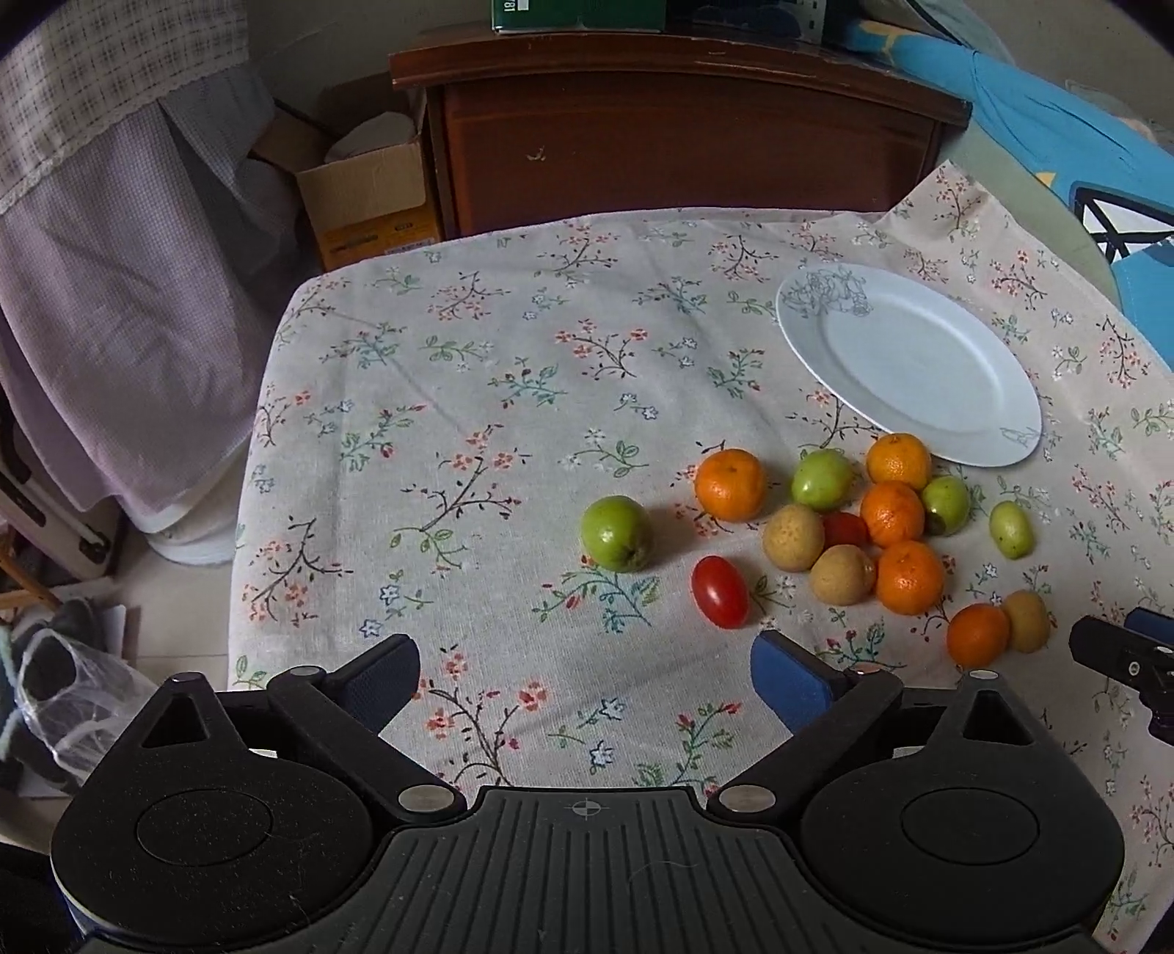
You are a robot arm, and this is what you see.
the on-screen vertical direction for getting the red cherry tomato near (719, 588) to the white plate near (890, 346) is up
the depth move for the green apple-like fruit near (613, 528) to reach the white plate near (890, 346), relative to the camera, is farther
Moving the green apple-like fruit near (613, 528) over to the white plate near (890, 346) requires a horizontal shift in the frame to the right.
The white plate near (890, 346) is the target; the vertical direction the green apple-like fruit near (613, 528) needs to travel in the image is up.
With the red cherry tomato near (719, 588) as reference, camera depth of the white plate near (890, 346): farther.
